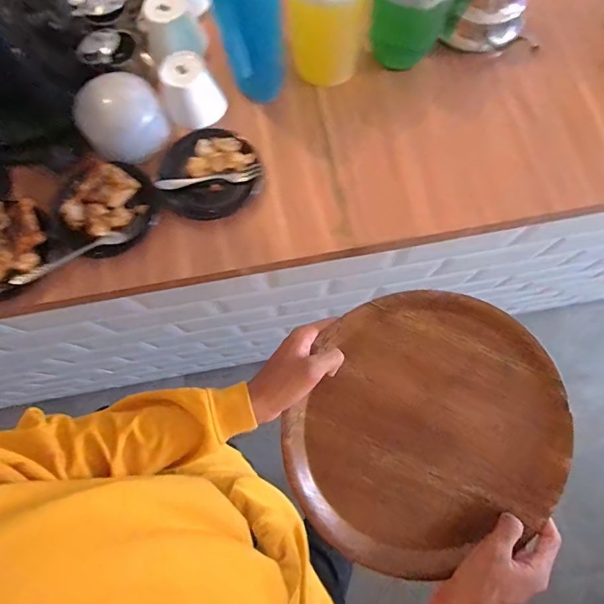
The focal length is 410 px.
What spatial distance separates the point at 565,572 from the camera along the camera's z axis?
1351 millimetres

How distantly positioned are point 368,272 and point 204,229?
0.899 feet

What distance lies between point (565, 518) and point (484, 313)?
1.383 m

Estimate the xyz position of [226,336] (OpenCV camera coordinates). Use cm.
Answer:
(-17.3, 7.9, 93.8)

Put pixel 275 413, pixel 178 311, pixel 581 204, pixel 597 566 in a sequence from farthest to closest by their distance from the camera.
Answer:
pixel 597 566 → pixel 178 311 → pixel 581 204 → pixel 275 413

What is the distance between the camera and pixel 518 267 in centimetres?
81.2

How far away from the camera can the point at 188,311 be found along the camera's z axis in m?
0.711

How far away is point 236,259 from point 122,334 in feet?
1.277

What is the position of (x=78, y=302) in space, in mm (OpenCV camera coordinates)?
(-303, 1, 551)

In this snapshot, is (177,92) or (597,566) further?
(597,566)

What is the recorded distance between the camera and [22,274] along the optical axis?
0.525m

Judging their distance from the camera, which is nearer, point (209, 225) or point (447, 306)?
point (447, 306)

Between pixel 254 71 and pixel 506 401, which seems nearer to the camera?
pixel 506 401

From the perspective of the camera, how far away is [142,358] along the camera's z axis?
1.030m

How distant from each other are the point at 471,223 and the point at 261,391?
1.189 ft

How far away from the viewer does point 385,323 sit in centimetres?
43.6

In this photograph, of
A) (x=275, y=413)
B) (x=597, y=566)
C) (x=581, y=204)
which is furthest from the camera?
(x=597, y=566)

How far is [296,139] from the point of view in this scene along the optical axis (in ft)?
1.937

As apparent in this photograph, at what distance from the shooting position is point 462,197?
566 mm

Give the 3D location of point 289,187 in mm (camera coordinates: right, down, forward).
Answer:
(-17, -159, 565)

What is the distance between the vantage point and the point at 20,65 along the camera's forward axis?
0.657 m

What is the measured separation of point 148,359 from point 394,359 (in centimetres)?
77.1

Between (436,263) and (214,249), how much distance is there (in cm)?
37.2
